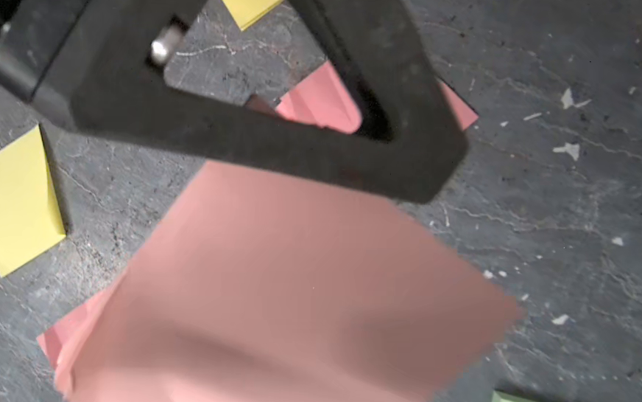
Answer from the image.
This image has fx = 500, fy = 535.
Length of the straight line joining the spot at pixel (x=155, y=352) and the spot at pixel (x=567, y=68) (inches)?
Approximately 10.8 in.

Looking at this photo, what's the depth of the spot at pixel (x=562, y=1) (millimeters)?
Approximately 310 mm.

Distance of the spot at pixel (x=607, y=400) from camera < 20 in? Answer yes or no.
Yes.

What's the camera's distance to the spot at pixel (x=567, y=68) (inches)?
Approximately 12.3 in.

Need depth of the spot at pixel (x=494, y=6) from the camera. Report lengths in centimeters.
Approximately 31.0 cm.

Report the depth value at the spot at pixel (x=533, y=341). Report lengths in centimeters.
Approximately 31.8 cm.

